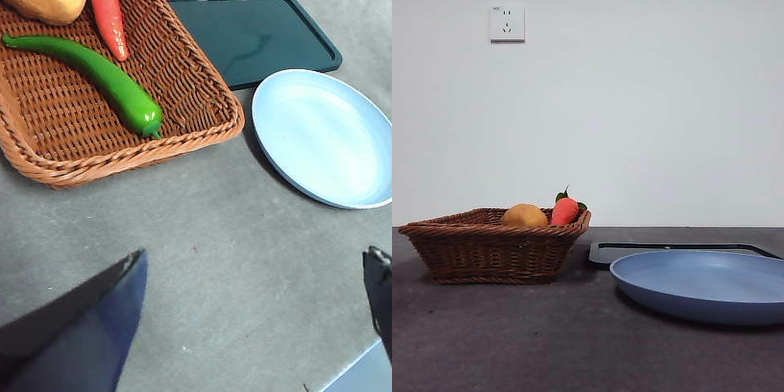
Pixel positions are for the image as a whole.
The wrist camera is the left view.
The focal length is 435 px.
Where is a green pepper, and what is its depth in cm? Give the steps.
Location: (87, 71)
Endpoints: (32, 36), (162, 122)
Size in the image = sqrt((162 - 32)^2 + (122 - 36)^2) = 156 px
Real size ≈ 14.2 cm
Distance from the camera = focal length * real size / size in the image = 435 * 14.2 / 156 = 39.6 cm
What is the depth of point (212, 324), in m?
0.339
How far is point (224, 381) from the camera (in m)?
0.319
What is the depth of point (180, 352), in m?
0.318
